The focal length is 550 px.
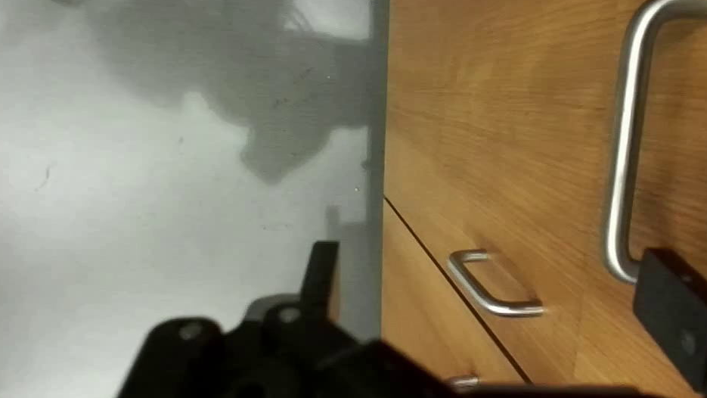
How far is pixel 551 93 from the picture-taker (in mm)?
321

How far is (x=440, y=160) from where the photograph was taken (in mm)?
569

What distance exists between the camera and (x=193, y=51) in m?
0.937

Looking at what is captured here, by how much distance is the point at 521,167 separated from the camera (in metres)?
0.367

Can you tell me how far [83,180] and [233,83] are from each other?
30.1 cm

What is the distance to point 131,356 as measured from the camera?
1.054m

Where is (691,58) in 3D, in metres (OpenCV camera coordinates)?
(0.127, -0.053, 0.201)

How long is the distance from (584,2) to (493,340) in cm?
25.8

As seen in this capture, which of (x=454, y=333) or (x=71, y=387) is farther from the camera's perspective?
(x=71, y=387)

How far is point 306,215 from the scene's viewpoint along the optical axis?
1.019 meters

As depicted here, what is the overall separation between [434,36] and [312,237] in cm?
53.6

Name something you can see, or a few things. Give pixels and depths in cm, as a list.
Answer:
- large silver bar handle (628, 138): 19.0 cm

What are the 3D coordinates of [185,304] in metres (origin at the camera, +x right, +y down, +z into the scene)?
(-0.307, 0.194, 1.040)

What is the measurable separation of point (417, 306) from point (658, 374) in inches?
18.76

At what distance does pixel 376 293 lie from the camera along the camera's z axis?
3.504 ft

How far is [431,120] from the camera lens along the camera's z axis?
1.965ft

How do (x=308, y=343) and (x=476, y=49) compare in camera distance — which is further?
(x=476, y=49)

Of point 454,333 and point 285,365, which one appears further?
point 454,333
